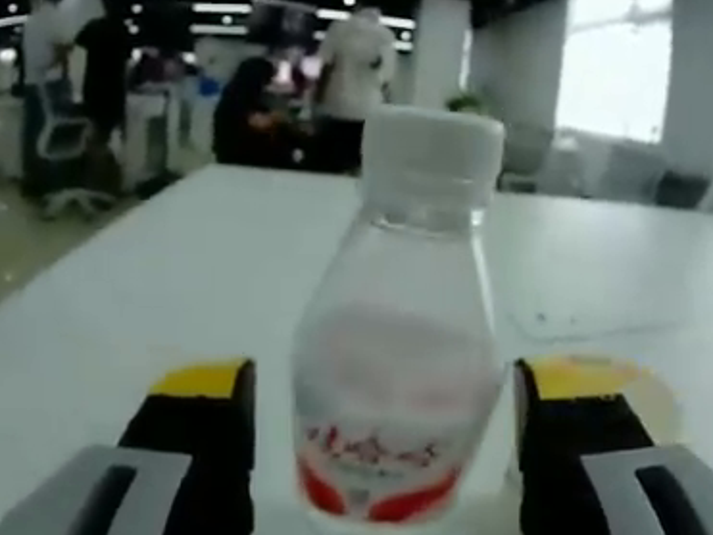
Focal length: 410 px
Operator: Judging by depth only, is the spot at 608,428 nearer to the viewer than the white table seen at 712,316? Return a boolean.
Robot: True
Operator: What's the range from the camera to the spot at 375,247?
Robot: 8.6 cm
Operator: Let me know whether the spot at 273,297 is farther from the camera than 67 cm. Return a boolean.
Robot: False
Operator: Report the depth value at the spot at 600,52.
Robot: 300.0 cm
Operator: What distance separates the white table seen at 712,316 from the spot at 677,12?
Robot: 318.8 cm
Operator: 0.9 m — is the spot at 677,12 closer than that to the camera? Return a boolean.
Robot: False
